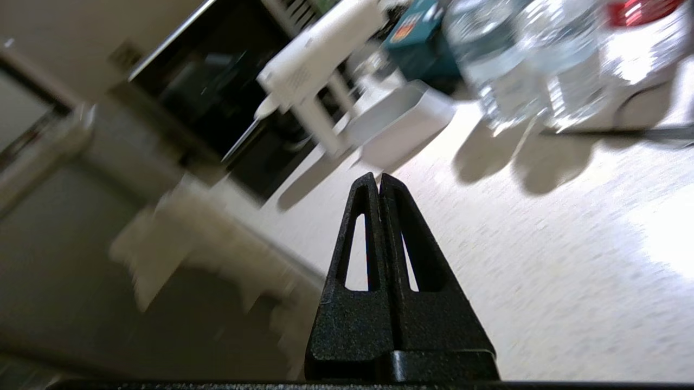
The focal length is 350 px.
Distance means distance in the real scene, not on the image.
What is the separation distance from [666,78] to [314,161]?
0.513 m

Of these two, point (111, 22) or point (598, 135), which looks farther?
point (111, 22)

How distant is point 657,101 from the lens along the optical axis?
363 mm

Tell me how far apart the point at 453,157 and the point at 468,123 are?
7.0 centimetres

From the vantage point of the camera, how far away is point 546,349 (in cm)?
27.9

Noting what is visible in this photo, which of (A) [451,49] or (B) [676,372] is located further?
(A) [451,49]

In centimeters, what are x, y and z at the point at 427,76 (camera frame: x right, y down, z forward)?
(13.6, -20.7, 61.1)

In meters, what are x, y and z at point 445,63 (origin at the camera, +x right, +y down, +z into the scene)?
(0.156, -0.214, 0.570)

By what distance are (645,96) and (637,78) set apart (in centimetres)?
2.6

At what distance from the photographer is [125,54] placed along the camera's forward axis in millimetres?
1106

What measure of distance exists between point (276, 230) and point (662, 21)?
56.1 cm

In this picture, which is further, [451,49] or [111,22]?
[111,22]

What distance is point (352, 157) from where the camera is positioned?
0.614 m

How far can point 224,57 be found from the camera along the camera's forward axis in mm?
861

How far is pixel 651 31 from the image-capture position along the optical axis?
1.209 feet

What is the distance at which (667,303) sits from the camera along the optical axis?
256 mm

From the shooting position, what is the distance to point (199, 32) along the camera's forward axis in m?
0.813

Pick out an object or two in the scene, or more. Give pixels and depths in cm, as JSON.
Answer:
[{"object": "teal box", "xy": [421, 33], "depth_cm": 56.5}]
